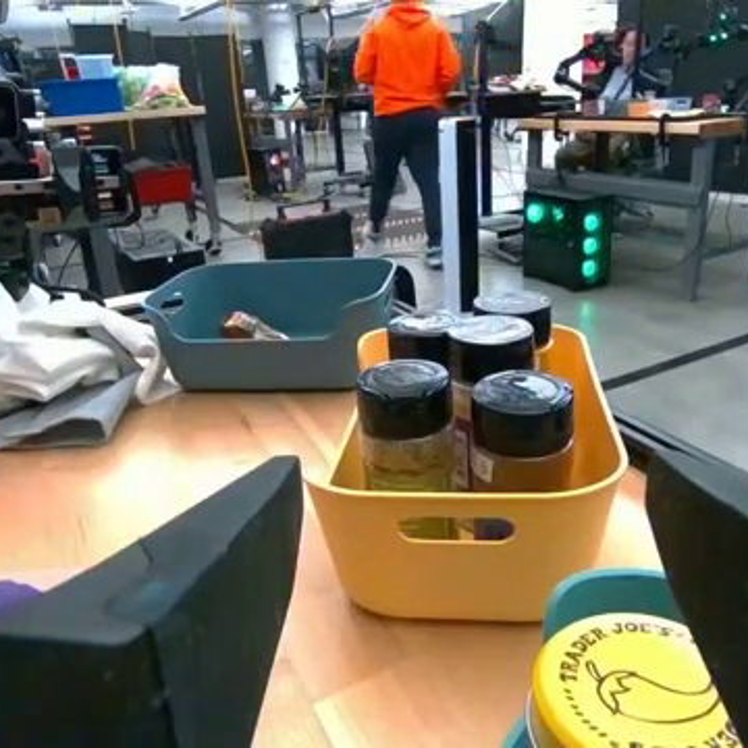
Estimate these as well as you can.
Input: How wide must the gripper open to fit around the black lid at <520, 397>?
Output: Approx. 42 millimeters.
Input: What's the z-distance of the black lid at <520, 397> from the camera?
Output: Approx. 287 millimeters.
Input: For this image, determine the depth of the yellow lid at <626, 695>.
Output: Approx. 135 millimeters.
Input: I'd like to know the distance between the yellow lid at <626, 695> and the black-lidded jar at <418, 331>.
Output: Approx. 239 millimeters.
